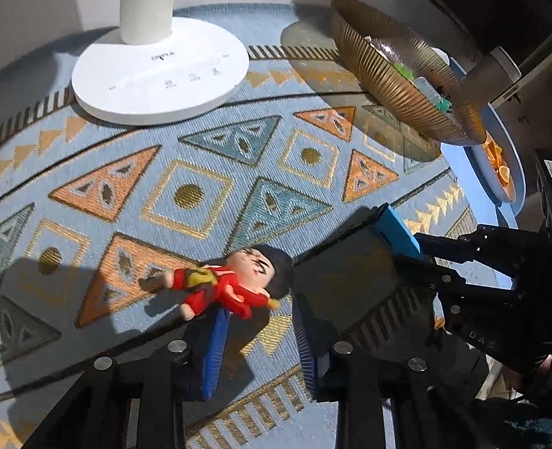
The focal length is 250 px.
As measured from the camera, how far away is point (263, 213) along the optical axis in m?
0.161

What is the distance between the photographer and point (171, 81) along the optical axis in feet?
0.500

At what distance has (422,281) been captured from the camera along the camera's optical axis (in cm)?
15.7

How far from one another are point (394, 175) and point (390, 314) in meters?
0.132

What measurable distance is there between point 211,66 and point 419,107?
189mm

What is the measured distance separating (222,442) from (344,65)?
0.397m

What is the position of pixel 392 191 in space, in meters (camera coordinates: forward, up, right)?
(0.215, 0.031, 0.108)

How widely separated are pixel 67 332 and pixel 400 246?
0.243 metres

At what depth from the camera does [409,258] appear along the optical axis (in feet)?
0.574

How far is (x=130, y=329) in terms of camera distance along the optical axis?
0.362ft

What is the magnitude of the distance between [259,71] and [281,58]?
44 mm

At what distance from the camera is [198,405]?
0.356ft

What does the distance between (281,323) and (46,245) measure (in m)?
0.155

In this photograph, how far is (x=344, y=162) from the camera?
0.203 metres

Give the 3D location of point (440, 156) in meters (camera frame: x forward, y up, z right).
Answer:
(0.283, 0.096, 0.228)

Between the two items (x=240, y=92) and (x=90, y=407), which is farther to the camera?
(x=240, y=92)

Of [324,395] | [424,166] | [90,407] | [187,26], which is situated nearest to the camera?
[90,407]

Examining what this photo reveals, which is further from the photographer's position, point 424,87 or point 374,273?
point 424,87

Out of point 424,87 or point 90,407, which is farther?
point 424,87

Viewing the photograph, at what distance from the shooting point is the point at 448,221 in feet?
0.789

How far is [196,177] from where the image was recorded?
0.153 metres

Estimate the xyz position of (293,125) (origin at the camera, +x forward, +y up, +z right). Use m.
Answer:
(0.197, 0.083, 0.016)

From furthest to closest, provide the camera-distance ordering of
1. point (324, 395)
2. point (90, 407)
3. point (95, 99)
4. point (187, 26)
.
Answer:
point (187, 26), point (95, 99), point (324, 395), point (90, 407)
